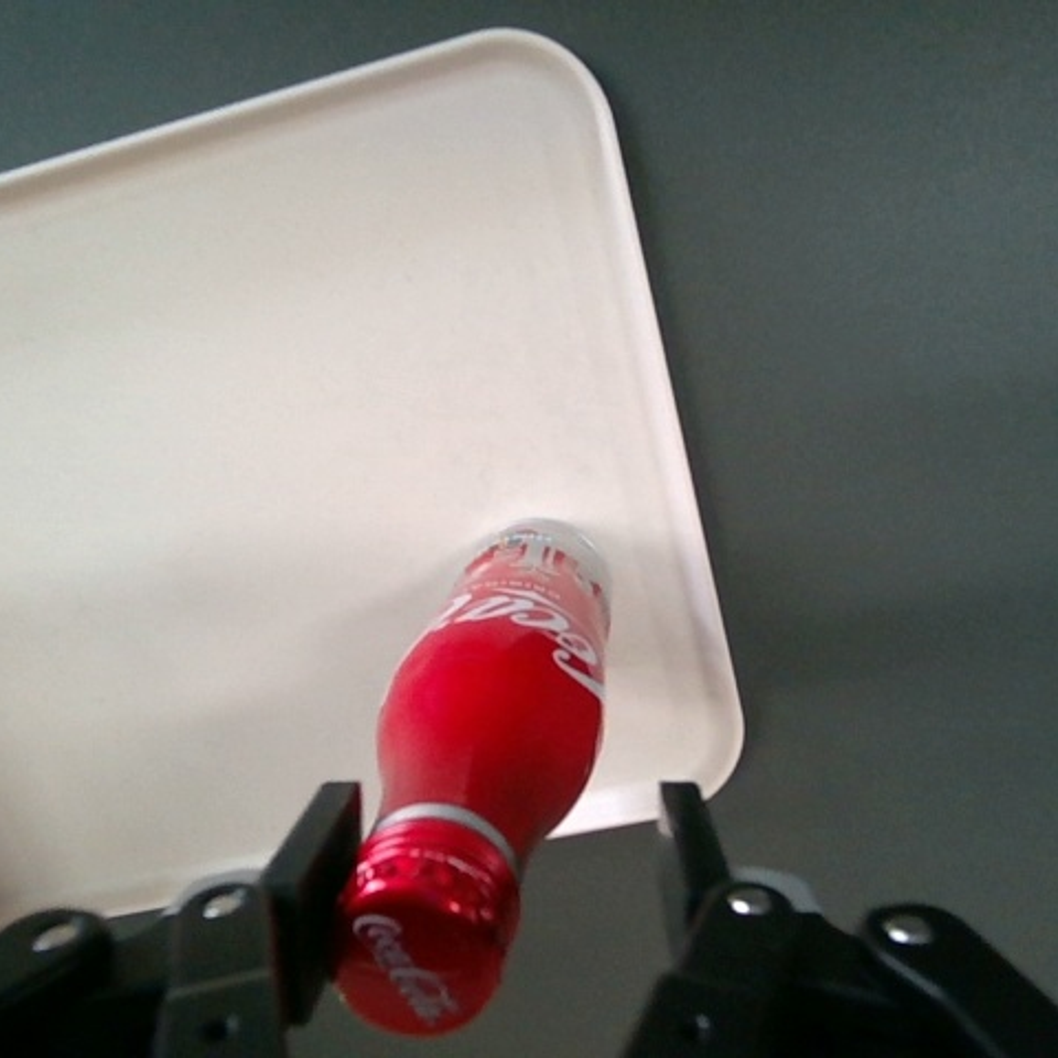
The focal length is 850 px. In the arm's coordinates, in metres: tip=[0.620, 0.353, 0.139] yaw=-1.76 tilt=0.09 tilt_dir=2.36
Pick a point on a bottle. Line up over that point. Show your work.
Bottle: at (490, 715)
Spot straight below the gripper: (498, 822)
Gap right in the picture ≈ -0.001 m
Gap up in the picture ≈ 0.018 m
Picture right, in the arm's axes = (cos(yaw), sin(yaw)) = (cos(-1.76), sin(-1.76)) = (-0.188, -0.982)
Picture up, in the arm's axes = (-sin(yaw), cos(yaw)) = (0.982, -0.188)
Move = gap right * picture right + gap up * picture up = -0.001 * (-0.188, -0.982) + 0.018 * (0.982, -0.188) = (0.018, -0.002) m
Goal = tip + move = (0.620, 0.353) + (0.018, -0.002) = (0.638, 0.351) m
Distance to move = sqrt(0.018^2 + (-0.002)^2) = 0.018 m
Lined up before moving (within 0.02 m)? 0.018 < 0.02, so yes
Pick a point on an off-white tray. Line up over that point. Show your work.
Off-white tray: at (197, 391)
Spot straight below the gripper: (498, 822)
Gap right in the picture ≈ -0.116 m
Gap up in the picture ≈ 0.074 m
Picture right, in the arm's axes = (cos(yaw), sin(yaw)) = (cos(-1.76), sin(-1.76)) = (-0.188, -0.982)
Picture up, in the arm's axes = (-sin(yaw), cos(yaw)) = (0.982, -0.188)
Move = gap right * picture right + gap up * picture up = -0.116 * (-0.188, -0.982) + 0.074 * (0.982, -0.188) = (0.094, 0.100) m
Goal = tip + move = (0.620, 0.353) + (0.094, 0.100) = (0.714, 0.453) m
Distance to move = sqrt(0.094^2 + 0.100^2) = 0.137 m
Lined up before moving (within 0.02 m)? 0.137 >= 0.02, so no
